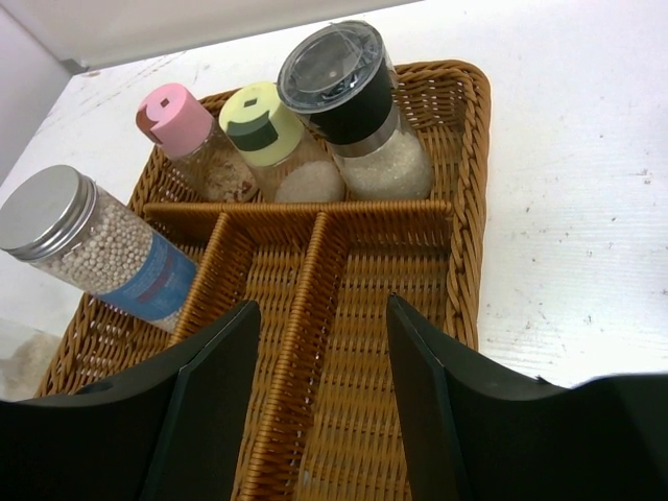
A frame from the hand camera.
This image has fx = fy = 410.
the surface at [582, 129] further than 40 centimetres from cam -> no
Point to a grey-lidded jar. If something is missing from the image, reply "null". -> [339, 73]
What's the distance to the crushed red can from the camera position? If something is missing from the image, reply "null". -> null
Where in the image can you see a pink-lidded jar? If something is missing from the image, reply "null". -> [175, 120]
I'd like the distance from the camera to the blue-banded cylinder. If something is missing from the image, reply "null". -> 23.2 centimetres
